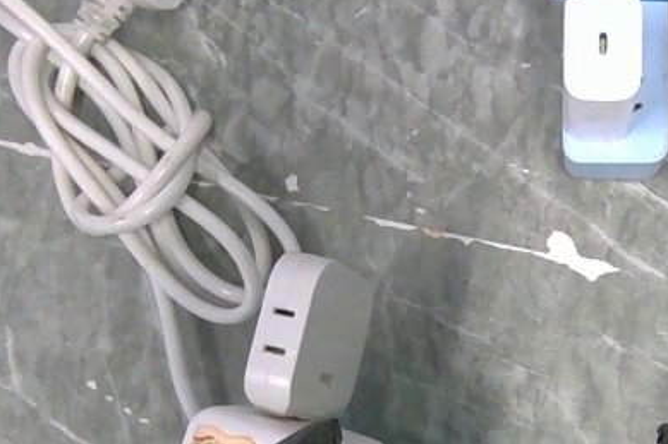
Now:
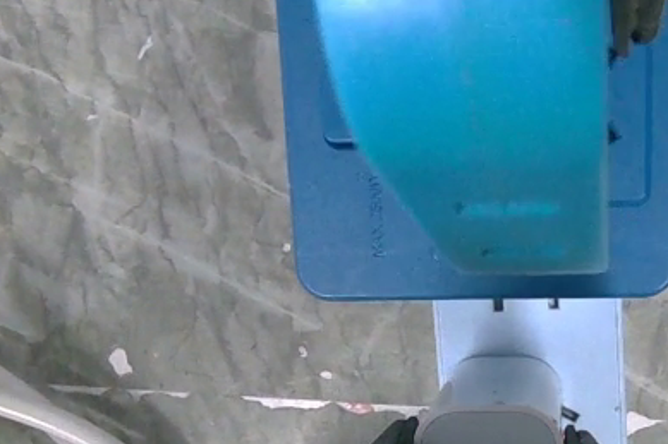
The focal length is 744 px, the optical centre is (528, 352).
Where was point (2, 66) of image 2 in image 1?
[275, 8]
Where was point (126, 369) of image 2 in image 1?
[294, 188]
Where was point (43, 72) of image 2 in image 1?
[298, 15]
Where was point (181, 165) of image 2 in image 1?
[364, 77]
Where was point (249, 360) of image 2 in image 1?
[374, 194]
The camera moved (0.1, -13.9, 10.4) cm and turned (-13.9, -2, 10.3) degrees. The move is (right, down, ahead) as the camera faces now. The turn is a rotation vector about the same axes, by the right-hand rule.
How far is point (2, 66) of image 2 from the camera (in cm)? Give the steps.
In image 1: (275, 8)
Lens distortion: too large to triangulate
Depth ≈ 19.9 cm
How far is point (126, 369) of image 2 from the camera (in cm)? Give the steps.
In image 1: (294, 188)
Lens distortion: small
With the camera's turn undone = (294, 188) rotated by (13.9, 2, -10.3) degrees = (260, 36)
Disparity in y = 36 - 369 = -333 px
Pixels from centre = 36 - 352 = -316 px
Depth = (focal length · move down - pixels from centre · move ahead) / disparity = (744 · (-13.9) - (-316) · 10.4) / (-333) = (-10341.6 - (-3286.4)) / (-333) = -7055.2 / (-333) = 21.2 cm
